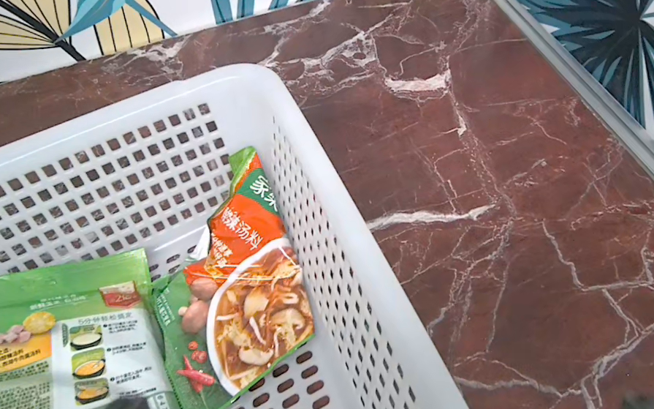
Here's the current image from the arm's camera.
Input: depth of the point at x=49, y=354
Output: 12.4 inches
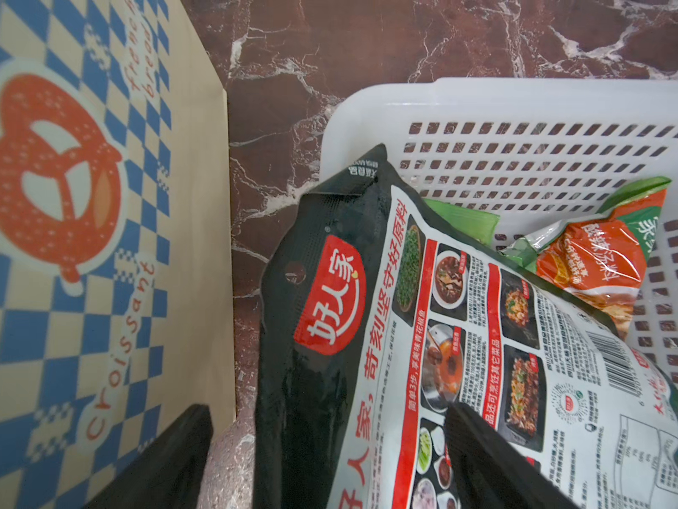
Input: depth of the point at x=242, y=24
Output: 11.8 inches
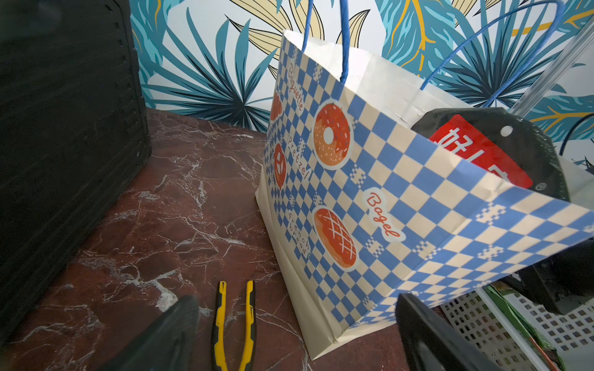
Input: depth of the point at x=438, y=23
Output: 21.3 inches
